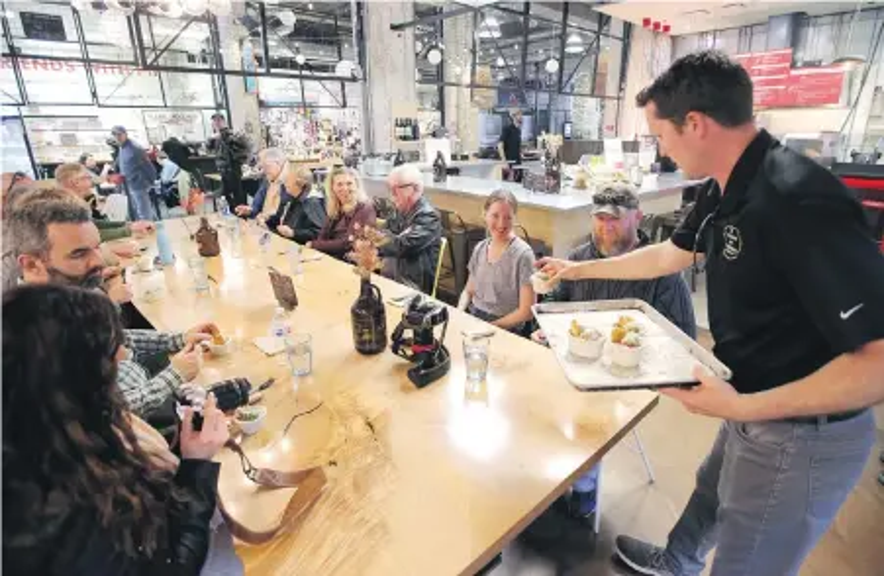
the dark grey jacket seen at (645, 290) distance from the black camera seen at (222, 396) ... 4 feet.
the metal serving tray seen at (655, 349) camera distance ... 5 feet.
